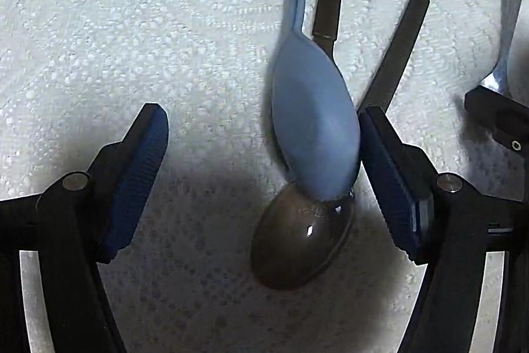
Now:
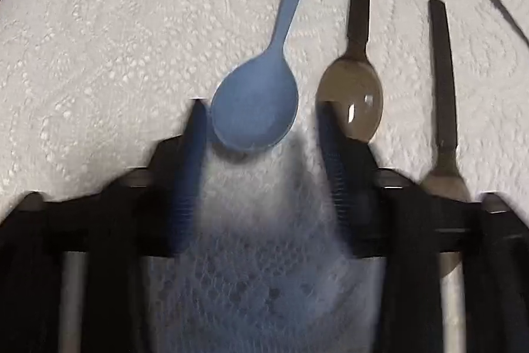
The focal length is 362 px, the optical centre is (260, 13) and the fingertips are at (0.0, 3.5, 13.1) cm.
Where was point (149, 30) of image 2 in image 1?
[94, 24]
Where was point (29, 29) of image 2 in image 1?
out of view
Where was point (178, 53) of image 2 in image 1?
[124, 50]
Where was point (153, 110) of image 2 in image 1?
[95, 117]
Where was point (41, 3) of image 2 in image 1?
out of view
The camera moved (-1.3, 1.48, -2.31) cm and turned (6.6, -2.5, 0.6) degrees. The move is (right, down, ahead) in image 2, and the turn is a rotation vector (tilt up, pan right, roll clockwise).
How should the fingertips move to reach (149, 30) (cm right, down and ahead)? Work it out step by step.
In image 1: (94, 24)
Lens distortion: too large to triangulate
Depth by eye: about 18.1 cm
Right of the camera: about -5.7 cm
Down from the camera: about 0.9 cm
From the fingertips = (right, down, depth) - fingertips = (-5.7, 0.9, 18.1) - (0.0, 3.5, 13.1) = (-5.7, -2.6, 5.0) cm
Would the fingertips close on that exact spot? no
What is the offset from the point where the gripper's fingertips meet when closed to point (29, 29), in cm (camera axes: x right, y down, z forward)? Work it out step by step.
In image 1: out of view, so can't triangulate
Depth by eye: about 17.3 cm
Right of the camera: about -12.9 cm
Down from the camera: about 0.9 cm
From the fingertips = (right, down, depth) - fingertips = (-12.9, 0.9, 17.3) - (0.0, 3.5, 13.1) = (-12.9, -2.6, 4.2) cm
Would the fingertips close on that exact spot? no
